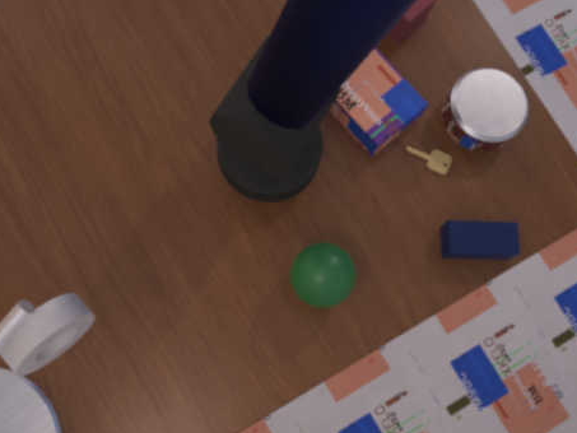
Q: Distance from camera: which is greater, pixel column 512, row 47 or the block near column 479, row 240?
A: Pixel column 512, row 47 is more distant.
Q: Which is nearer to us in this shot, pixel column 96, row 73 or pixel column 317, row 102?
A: Pixel column 317, row 102, it seems.
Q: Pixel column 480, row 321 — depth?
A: 1568 mm.
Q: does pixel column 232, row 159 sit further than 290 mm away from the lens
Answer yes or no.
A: yes
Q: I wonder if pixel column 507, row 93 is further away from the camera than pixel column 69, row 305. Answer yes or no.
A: yes
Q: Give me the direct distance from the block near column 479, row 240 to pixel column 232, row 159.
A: Around 263 mm.
